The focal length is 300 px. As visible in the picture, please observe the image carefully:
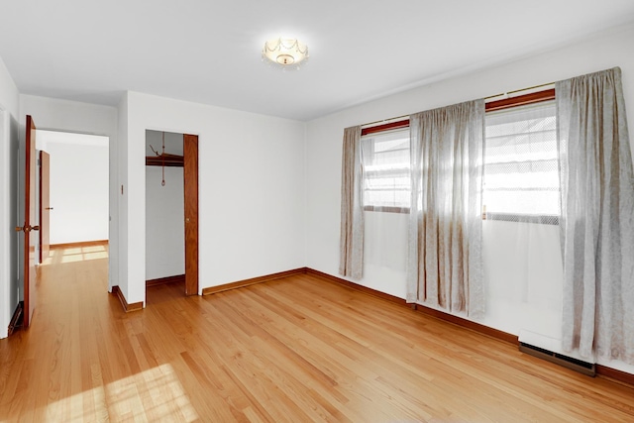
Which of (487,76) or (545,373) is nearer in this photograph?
(545,373)

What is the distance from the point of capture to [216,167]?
4.17 meters

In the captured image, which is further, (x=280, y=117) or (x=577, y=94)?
(x=280, y=117)

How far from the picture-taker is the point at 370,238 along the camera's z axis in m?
4.10

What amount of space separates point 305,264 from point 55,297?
3452 millimetres

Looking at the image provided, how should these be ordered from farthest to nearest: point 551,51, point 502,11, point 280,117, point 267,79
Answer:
point 280,117, point 267,79, point 551,51, point 502,11

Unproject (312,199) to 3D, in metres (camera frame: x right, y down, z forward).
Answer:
(-0.07, -0.20, 5.09)

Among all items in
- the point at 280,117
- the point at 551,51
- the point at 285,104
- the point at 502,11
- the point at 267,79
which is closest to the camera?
the point at 502,11

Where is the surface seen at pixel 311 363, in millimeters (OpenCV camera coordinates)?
(-44, 1219, 2445)

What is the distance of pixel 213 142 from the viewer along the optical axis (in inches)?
162

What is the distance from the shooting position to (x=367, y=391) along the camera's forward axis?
210 centimetres

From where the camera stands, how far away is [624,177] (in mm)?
2123

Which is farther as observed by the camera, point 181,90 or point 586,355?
point 181,90

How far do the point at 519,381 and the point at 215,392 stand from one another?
2171mm

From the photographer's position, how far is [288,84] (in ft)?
10.9

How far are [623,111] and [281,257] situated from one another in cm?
418

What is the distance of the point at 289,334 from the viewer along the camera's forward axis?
295 centimetres

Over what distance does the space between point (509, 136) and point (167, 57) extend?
3.10 metres

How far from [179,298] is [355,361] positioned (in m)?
2.56

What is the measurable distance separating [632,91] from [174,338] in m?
4.17

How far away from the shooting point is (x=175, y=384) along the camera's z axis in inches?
84.5

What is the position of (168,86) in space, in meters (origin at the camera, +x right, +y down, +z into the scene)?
(-1.63, -1.37, 3.34)

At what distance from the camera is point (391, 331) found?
3.04m
